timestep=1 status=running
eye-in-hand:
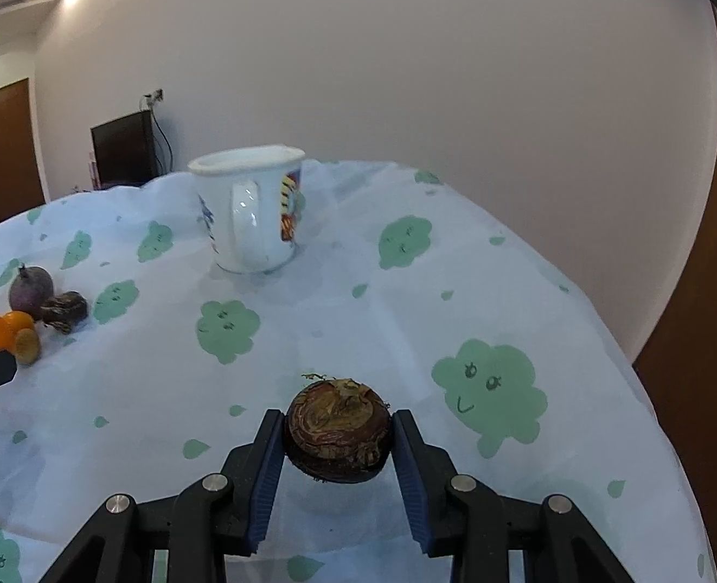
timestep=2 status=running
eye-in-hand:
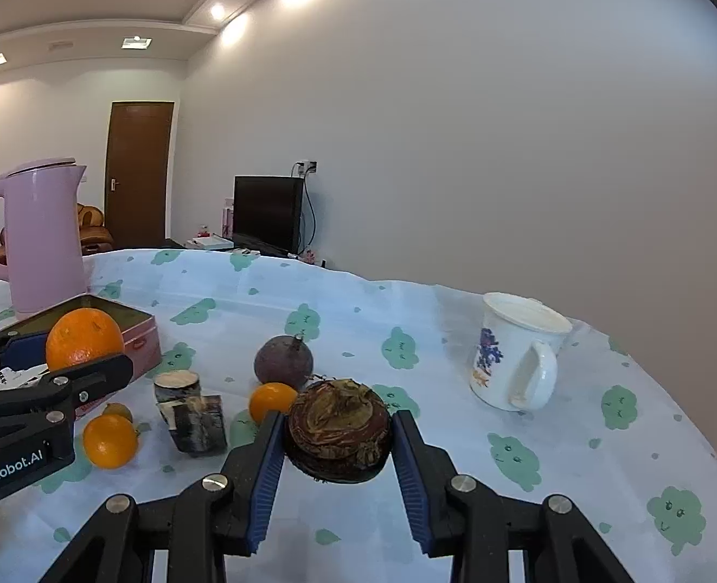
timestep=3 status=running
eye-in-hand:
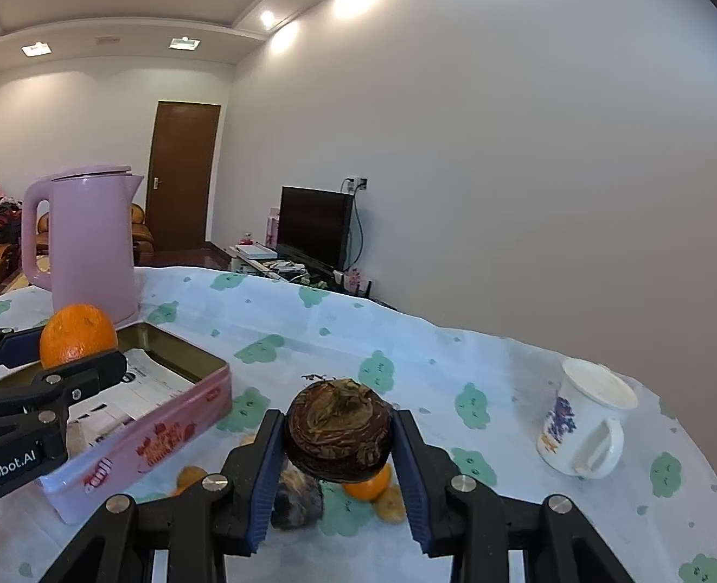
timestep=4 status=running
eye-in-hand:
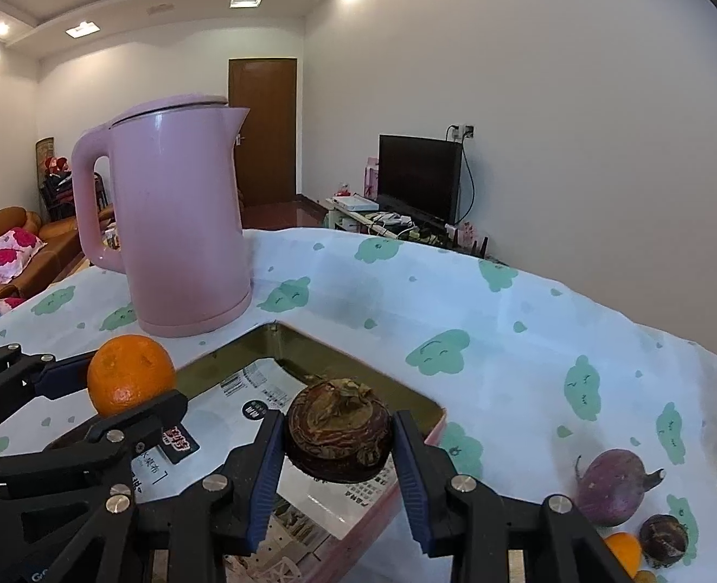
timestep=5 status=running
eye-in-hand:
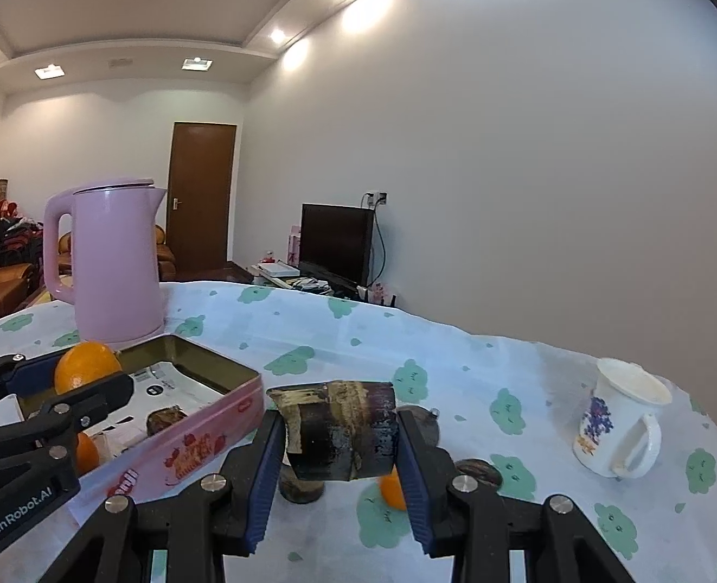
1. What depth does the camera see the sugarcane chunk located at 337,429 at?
It's about 100 mm away.
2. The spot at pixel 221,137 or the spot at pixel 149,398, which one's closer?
It looks like the spot at pixel 149,398 is nearer.
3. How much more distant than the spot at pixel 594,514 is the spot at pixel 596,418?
Just about 63 mm.
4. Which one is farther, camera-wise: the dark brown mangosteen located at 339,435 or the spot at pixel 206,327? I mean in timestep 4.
I'd go with the spot at pixel 206,327.
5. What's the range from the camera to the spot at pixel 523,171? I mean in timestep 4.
Roughly 1322 mm.
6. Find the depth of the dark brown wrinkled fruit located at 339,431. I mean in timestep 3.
It's about 99 mm away.
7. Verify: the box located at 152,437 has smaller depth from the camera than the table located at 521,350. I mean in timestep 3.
Yes
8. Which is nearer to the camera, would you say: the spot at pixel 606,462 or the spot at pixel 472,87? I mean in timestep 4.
Closer: the spot at pixel 606,462
